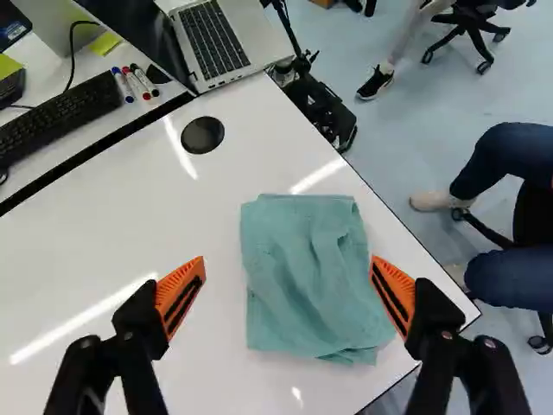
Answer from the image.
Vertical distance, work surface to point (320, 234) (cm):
3.8
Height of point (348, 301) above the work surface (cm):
4.4
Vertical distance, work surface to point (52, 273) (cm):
0.0
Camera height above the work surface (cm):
32.3
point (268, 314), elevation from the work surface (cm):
2.2
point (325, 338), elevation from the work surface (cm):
2.5
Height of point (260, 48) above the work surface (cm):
1.9
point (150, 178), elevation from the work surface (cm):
0.0
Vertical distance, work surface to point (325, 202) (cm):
1.9
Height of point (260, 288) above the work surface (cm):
3.0
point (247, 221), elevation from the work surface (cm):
2.2
